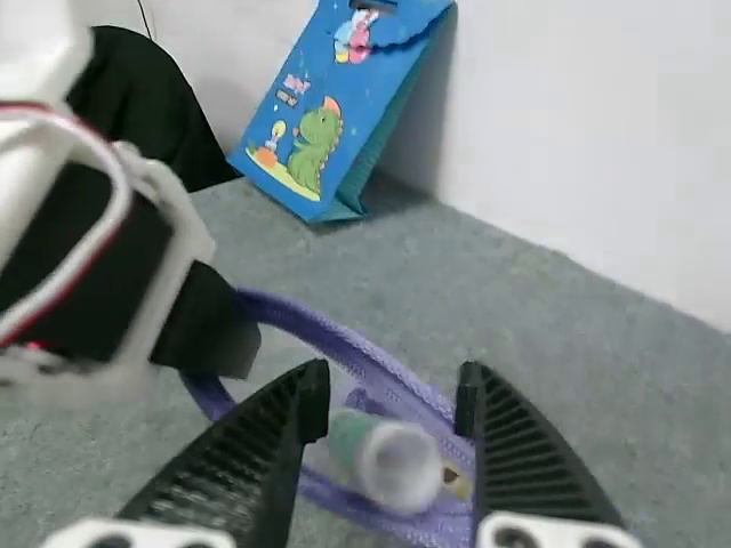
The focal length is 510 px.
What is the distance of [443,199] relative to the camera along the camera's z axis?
0.614 m

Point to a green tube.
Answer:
[383,458]

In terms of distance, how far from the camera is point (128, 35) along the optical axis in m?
0.818

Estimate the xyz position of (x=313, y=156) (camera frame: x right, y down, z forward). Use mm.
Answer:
(-70, -130, 567)

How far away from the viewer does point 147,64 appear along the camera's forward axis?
796 millimetres

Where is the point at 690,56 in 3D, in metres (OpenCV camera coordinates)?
(0.228, -0.159, 0.376)

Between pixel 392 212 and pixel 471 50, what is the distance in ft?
0.610

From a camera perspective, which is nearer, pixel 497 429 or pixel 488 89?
pixel 497 429

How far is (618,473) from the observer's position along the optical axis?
1.031 ft

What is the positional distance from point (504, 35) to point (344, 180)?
205mm

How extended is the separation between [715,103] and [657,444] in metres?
0.246

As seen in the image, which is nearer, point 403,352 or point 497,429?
point 497,429

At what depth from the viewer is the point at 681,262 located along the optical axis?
43.3cm

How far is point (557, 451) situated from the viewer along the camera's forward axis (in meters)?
0.092

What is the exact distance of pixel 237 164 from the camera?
661 mm

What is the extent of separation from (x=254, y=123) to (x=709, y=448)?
23.05 inches

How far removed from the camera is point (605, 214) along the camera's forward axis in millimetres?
468
